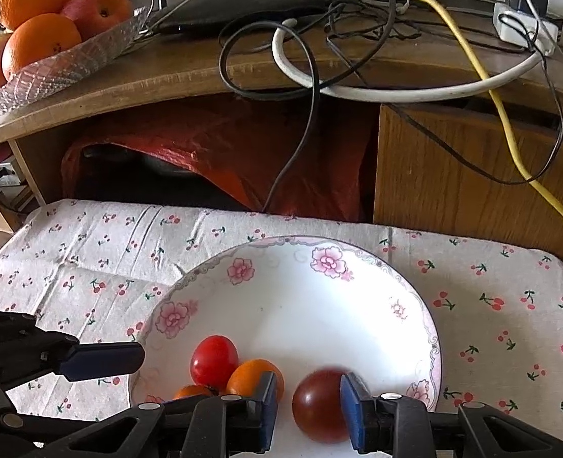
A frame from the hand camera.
(1) Now find how far the spot at x=36, y=184 is from the spot at x=408, y=163. [millimetres] Roughly is fine. Just the number.
Solution: 424
(2) Give me the depth of the spot at x=408, y=163. [millimetres] Roughly is fine. Just the number.
Solution: 263
(3) the spot at x=141, y=187 vs the spot at x=156, y=49, which is further away
Solution: spot at x=141, y=187
(4) how far apart the spot at x=94, y=29 and the spot at x=20, y=195
[millimetres] Roughly is fine. Just the number.
Solution: 231
(5) Please compare the spot at x=94, y=29 and the spot at x=20, y=195 and say which is nearer to the camera.
Solution: spot at x=94, y=29
(6) camera to the spot at x=36, y=184 distance pls
[millimetres] Roughly is fine. Just the number.
Solution: 404
